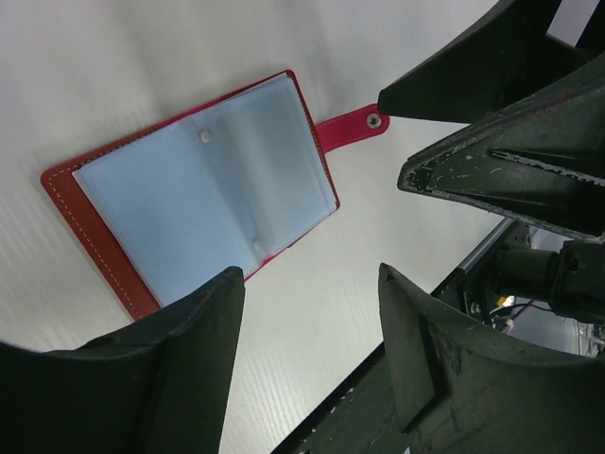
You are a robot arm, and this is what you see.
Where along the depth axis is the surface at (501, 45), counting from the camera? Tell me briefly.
Somewhere near 19 cm.
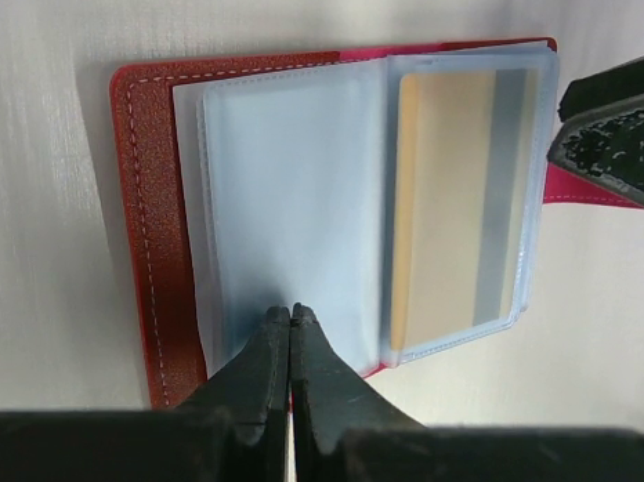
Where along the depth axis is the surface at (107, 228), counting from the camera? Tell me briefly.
Somewhere near 12 cm.
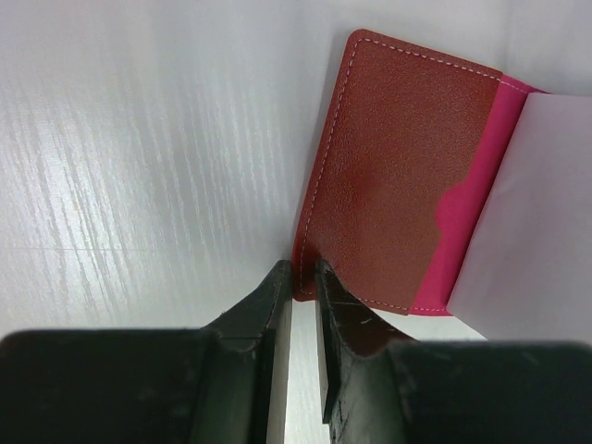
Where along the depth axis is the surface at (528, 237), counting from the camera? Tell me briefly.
Somewhere near 14 cm.
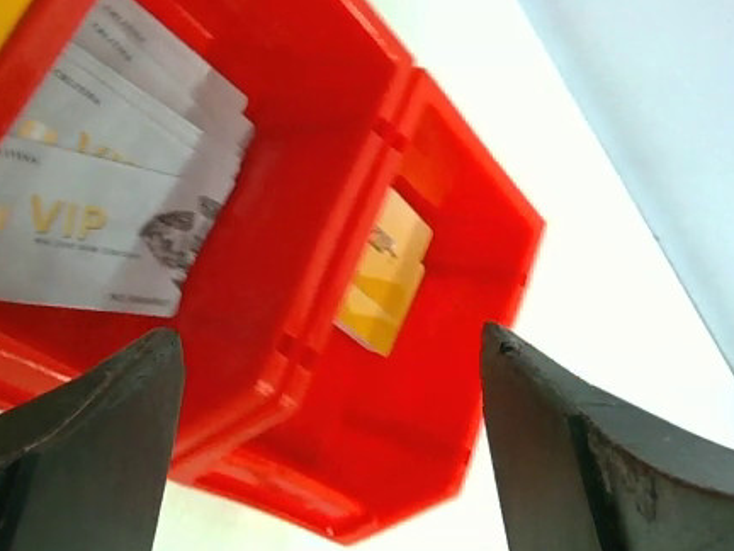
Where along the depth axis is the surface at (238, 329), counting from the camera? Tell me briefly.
Somewhere near 23 cm.
